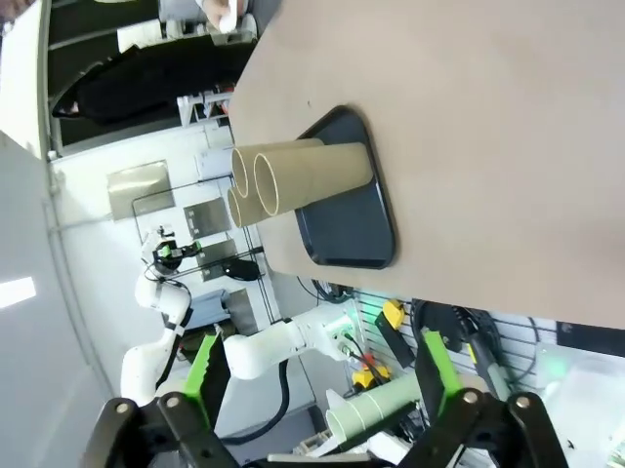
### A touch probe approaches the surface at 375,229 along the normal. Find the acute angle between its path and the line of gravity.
approx. 2 deg

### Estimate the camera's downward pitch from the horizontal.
approx. 24 deg

